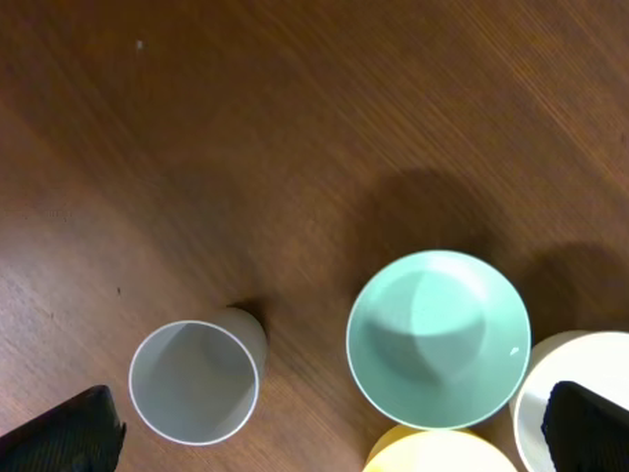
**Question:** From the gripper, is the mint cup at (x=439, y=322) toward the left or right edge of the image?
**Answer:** right

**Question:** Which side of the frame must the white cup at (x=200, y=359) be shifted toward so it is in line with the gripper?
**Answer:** right

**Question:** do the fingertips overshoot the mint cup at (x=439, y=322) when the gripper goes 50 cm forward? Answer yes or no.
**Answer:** yes

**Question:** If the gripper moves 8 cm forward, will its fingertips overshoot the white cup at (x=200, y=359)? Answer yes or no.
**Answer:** no

